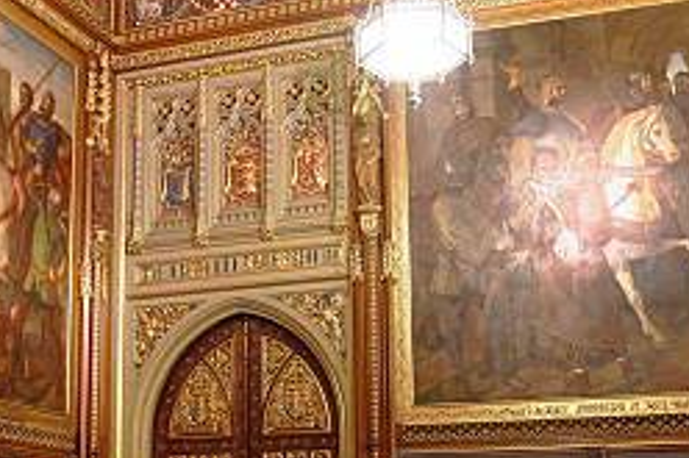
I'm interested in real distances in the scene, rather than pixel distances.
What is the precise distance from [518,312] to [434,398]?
1134 millimetres

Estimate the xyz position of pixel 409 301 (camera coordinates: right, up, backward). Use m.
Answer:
(0.63, -0.71, -12.38)

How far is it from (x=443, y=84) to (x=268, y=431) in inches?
154

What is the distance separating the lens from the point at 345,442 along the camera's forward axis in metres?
12.4

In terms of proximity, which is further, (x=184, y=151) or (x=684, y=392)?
(x=184, y=151)

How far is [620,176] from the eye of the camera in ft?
39.7

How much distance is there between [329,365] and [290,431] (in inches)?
31.7

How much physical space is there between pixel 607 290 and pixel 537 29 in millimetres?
2682

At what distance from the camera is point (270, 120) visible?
13391 mm

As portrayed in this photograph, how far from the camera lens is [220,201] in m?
13.4

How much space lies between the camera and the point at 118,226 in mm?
13601

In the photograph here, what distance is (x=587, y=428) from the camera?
11676mm

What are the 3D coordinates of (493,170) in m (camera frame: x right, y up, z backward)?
(1.42, 0.55, -12.46)

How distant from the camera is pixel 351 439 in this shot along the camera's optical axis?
12.3 m

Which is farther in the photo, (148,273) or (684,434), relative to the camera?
(148,273)

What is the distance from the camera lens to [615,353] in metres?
11.8

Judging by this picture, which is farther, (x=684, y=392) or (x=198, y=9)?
(x=198, y=9)

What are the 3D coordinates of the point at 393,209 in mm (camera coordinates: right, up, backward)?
(471, 183, -12626)

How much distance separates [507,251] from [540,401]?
146 centimetres

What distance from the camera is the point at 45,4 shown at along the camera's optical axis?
1271 cm

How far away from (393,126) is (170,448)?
4.03 meters
